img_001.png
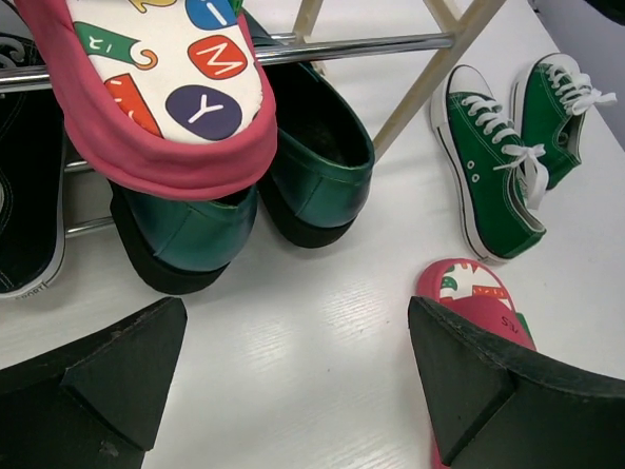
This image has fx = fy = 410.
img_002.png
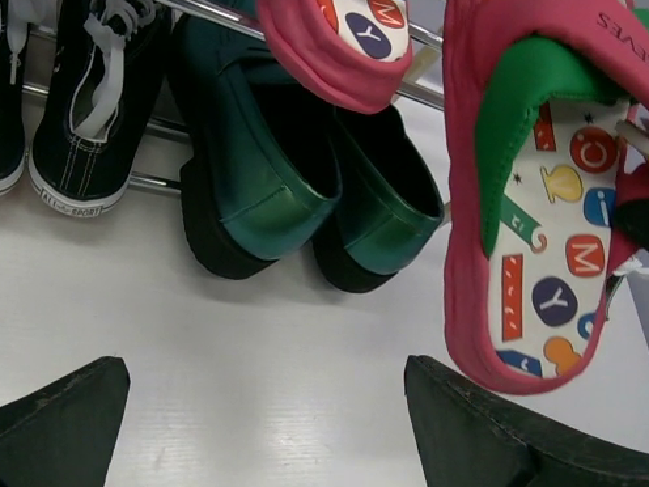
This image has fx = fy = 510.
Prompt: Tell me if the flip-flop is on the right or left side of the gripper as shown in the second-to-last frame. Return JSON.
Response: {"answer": "right"}

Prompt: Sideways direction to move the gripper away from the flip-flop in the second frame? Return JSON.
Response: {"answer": "left"}

